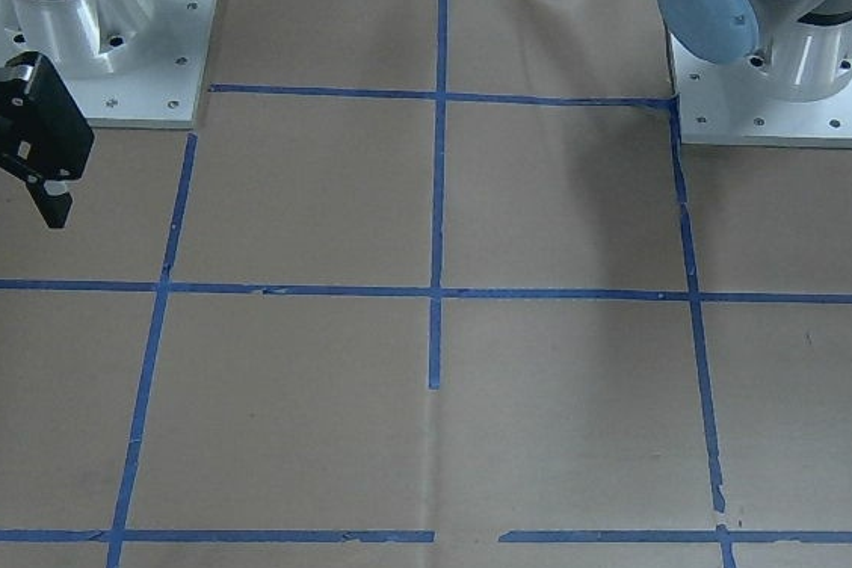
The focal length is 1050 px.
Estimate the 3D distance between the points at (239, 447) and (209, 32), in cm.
49.0
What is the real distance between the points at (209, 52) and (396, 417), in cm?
47.6
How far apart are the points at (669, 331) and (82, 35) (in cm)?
64.4
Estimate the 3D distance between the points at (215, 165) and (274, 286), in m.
0.162
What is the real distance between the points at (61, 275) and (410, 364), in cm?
33.0
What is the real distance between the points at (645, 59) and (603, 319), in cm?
34.1
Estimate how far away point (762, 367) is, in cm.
94.4
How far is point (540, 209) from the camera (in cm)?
103.2
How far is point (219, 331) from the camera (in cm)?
94.0
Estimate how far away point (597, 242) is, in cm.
100.7
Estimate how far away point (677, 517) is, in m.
0.868
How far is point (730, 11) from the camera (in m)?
0.877
